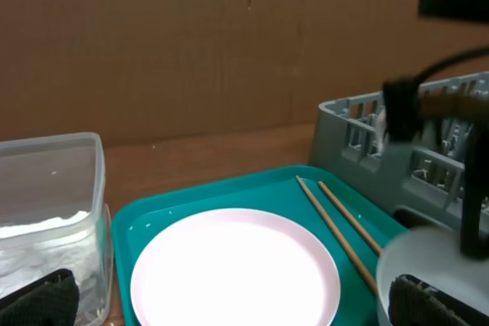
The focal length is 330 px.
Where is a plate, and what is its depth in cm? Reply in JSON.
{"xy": [235, 286], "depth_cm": 30.3}
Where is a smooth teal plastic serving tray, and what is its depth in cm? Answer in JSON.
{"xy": [267, 190], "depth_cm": 45.3}
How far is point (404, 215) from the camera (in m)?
0.38
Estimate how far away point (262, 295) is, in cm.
29.5
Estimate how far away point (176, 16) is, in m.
0.52
